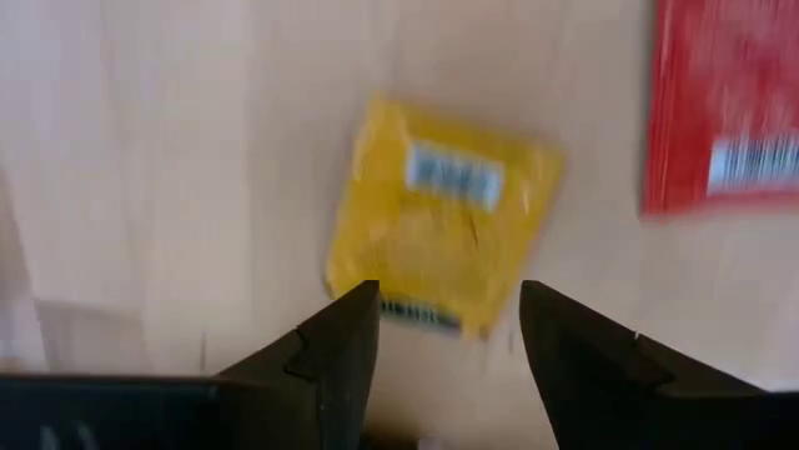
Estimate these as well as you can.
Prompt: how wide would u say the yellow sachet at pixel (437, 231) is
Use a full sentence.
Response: The breadth of the yellow sachet at pixel (437, 231) is about 6.9 centimeters.

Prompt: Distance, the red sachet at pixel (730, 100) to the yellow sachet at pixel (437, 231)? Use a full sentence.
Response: A string stretched from the red sachet at pixel (730, 100) to the yellow sachet at pixel (437, 231) would measure 10.0 centimeters.

